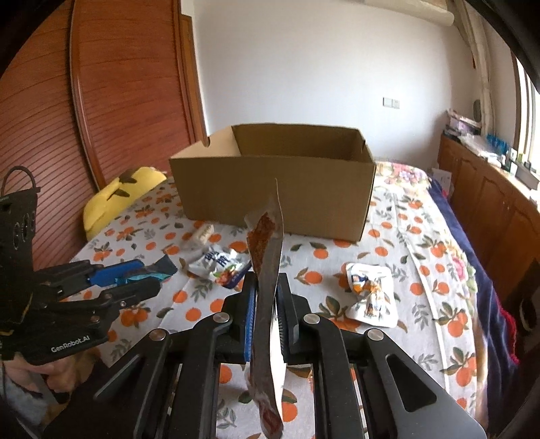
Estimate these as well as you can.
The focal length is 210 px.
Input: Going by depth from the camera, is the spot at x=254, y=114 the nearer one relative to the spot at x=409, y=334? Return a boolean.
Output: False
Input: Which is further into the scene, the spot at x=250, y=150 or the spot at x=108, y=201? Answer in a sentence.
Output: It's the spot at x=108, y=201.
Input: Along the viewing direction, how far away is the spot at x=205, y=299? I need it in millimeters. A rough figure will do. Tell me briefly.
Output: Roughly 230 millimetres.
